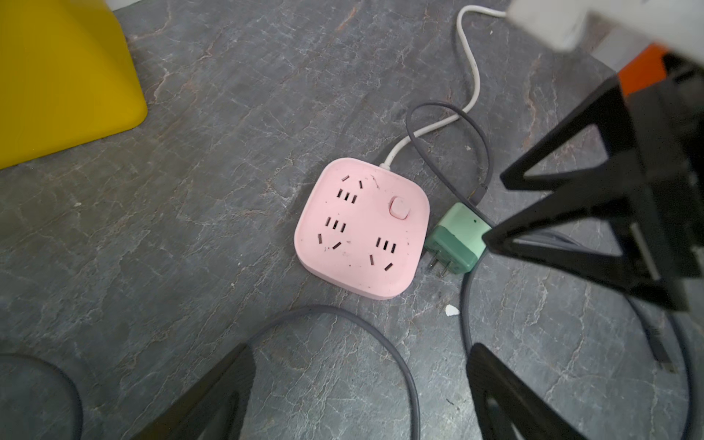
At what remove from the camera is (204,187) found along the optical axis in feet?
0.717

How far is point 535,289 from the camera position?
0.736 feet

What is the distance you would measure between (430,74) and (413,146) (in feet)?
0.355

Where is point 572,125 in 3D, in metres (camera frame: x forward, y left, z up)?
(0.146, -0.127, 0.051)

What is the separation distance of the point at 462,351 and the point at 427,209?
11.1 centimetres

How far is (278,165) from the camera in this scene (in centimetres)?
23.5

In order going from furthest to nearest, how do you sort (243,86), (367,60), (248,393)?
(367,60), (243,86), (248,393)

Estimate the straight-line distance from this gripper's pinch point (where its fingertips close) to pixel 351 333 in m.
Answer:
0.104

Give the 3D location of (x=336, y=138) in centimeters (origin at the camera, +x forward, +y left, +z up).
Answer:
(25.5, 2.3, 7.6)

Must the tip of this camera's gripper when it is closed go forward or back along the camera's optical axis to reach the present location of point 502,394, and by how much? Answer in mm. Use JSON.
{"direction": "back", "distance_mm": 23}

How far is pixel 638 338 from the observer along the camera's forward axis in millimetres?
220

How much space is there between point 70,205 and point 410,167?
296 millimetres

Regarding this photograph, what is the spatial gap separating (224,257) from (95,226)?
10.4 centimetres

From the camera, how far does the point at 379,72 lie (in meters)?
0.296

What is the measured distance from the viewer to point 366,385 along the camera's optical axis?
0.182 m

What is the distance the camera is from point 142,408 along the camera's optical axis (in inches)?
6.34

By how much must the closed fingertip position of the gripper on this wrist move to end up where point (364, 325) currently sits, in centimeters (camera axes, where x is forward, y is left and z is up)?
(9.6, -0.5, -2.8)

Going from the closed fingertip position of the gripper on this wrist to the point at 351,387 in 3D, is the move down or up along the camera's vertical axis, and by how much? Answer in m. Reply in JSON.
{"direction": "down", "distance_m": 0.066}

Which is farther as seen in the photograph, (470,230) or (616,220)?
(470,230)

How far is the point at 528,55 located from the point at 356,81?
254 mm

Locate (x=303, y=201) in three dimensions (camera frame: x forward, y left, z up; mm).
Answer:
(226, 50, 14)

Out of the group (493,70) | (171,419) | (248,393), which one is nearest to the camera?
(171,419)

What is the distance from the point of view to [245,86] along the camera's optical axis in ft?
0.866

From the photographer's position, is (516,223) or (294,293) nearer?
(516,223)

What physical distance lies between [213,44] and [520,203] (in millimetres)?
373

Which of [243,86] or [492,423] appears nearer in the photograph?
[492,423]

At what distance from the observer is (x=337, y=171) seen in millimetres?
207
